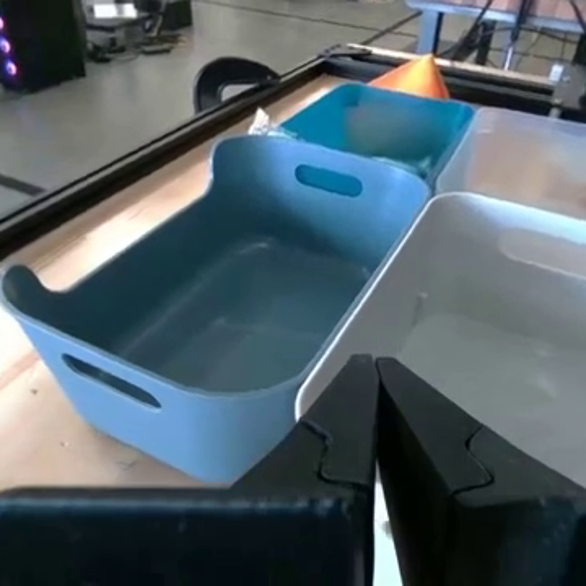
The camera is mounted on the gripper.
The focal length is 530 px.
Counting only the direction the gripper points, the bins at pixel column 225, row 310 is ahead of the jaw tips by 0.21 m.
The left/right displacement of the bins at pixel column 225, row 310 relative to the tool tip is 0.07 m to the left.
